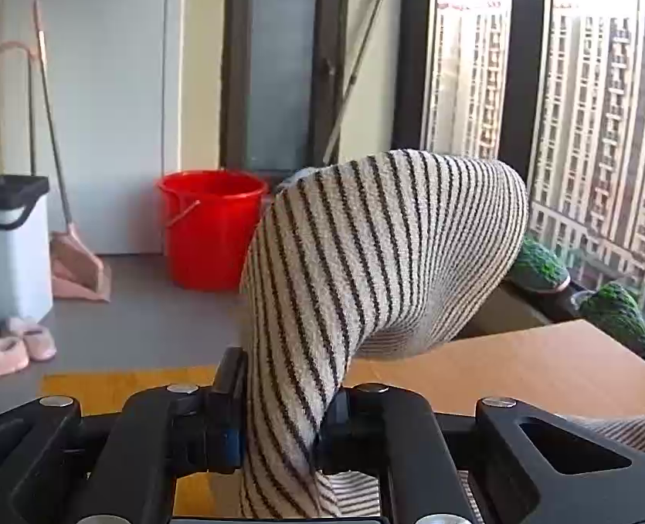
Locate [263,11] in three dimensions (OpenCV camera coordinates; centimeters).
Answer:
(-19.3, -85.1, 182.5)

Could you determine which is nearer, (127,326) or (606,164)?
(606,164)

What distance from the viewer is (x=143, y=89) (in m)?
1.772

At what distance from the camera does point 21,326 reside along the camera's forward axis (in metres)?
1.279

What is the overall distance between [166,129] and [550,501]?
1928 millimetres

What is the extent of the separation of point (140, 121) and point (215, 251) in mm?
526

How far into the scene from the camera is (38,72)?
1518mm

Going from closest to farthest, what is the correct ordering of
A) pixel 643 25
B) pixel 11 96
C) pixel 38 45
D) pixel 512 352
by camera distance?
pixel 512 352
pixel 643 25
pixel 38 45
pixel 11 96

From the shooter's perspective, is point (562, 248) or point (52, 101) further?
point (52, 101)

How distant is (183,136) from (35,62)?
22.75 inches

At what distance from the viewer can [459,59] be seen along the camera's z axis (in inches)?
69.87

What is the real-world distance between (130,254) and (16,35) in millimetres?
862

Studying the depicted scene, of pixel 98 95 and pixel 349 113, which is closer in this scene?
pixel 98 95

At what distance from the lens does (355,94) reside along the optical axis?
199.5cm

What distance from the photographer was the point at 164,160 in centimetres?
188.4

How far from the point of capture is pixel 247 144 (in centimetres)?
199.5

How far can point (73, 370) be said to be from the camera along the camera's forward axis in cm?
127.4

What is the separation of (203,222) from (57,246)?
1.581ft

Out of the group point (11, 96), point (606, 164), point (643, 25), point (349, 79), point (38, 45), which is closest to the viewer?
point (643, 25)

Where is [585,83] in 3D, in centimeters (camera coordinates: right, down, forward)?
(63.0, -40.7, 121.2)

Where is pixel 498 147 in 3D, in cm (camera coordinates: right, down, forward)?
(49.1, -30.8, 152.0)

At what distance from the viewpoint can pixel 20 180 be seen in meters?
1.388

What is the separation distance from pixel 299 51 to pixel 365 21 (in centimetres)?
26.3
